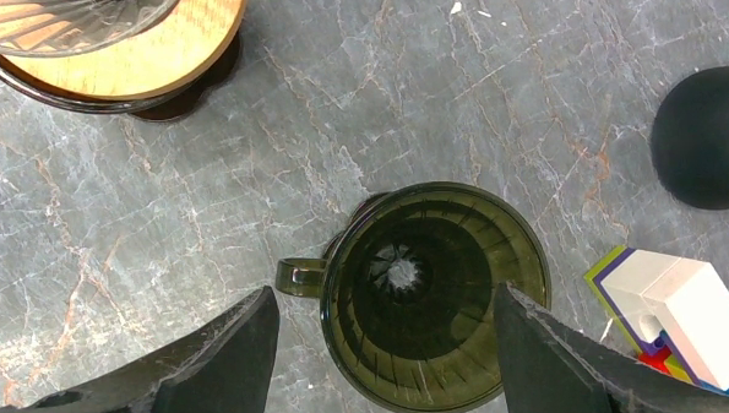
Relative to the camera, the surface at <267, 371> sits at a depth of 132 millimeters.
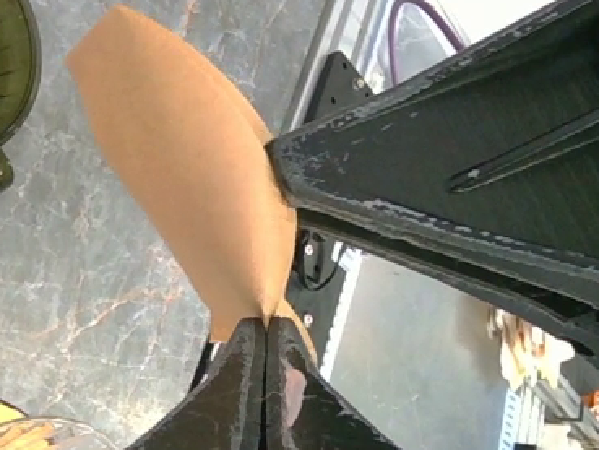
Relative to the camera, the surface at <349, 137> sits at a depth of 145 millimeters.
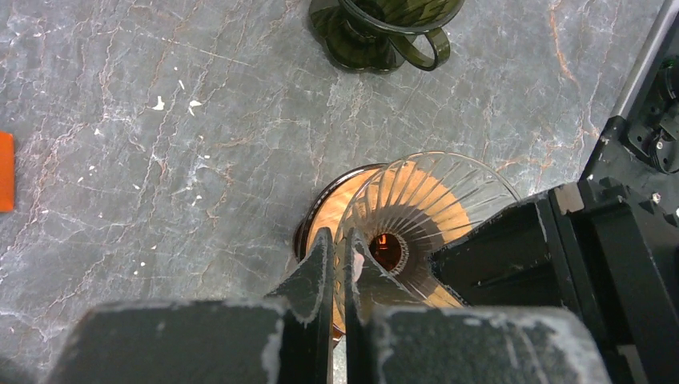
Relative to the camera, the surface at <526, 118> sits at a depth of 338 millimeters.
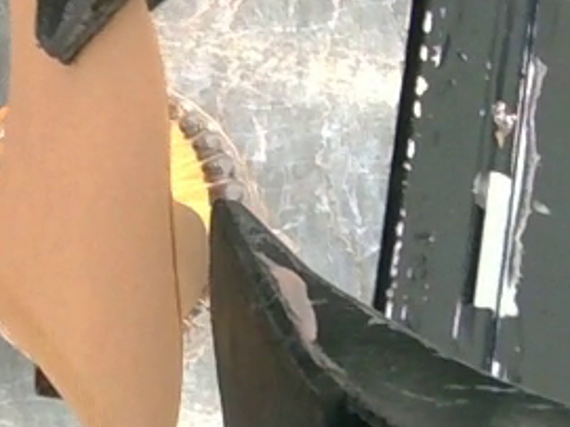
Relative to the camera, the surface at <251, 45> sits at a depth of 454 millimeters.
